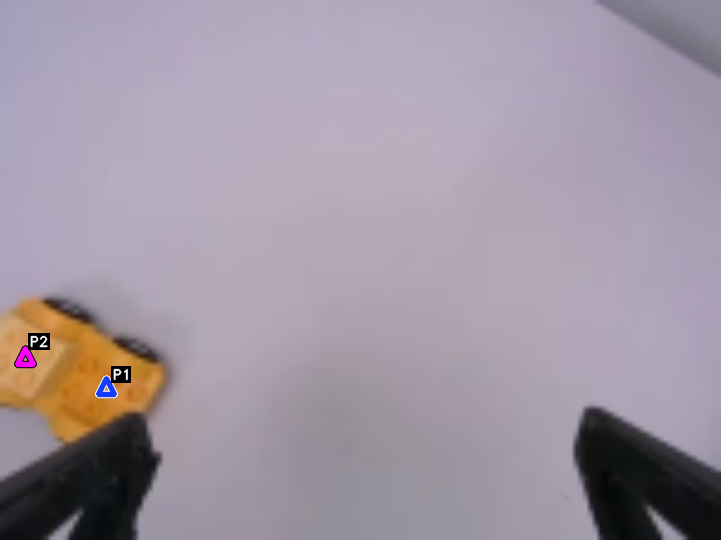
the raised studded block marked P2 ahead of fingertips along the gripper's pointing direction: 11.7 cm
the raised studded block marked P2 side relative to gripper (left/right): left
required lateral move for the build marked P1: left
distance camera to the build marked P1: 24.4 cm
